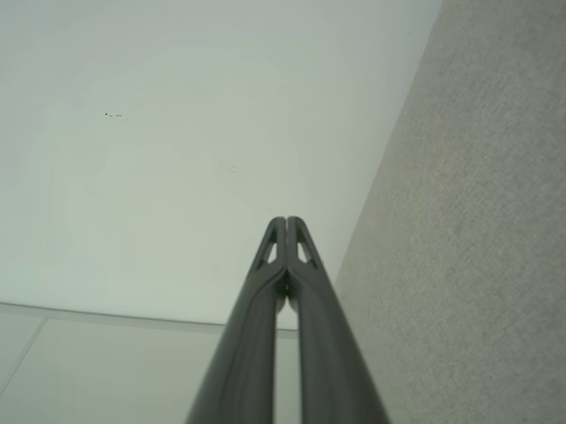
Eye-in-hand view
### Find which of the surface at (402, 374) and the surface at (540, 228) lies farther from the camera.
The surface at (402, 374), it's more distant.

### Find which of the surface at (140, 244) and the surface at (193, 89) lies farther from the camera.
The surface at (140, 244), it's more distant.

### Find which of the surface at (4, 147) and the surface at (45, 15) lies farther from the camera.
The surface at (4, 147), it's more distant.

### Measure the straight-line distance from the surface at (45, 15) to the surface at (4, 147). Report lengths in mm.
Close to 298 millimeters.

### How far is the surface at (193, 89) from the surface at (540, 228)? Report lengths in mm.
About 546 millimeters, straight-line.

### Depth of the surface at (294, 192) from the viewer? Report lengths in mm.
Around 657 millimeters.

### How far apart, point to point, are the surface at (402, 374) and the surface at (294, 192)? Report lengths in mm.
Around 442 millimeters, point to point.

